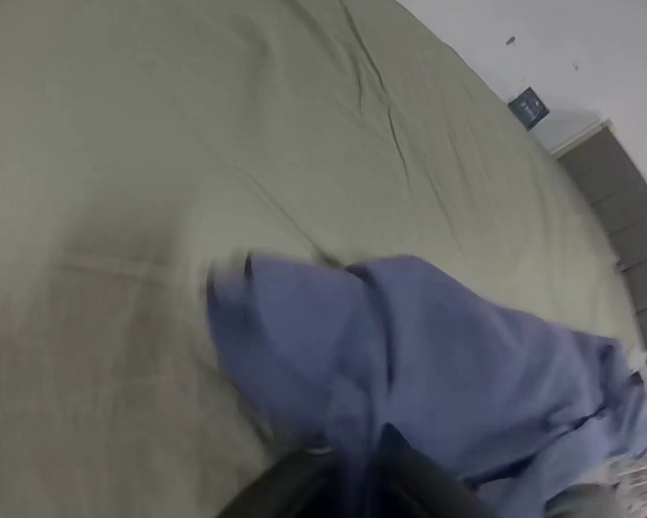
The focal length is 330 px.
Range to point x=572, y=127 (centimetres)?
110
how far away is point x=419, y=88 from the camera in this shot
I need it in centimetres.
37
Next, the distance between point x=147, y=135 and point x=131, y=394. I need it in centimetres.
13
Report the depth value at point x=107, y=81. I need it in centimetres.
16
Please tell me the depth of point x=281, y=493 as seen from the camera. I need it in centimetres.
7
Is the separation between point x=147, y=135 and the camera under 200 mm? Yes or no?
Yes
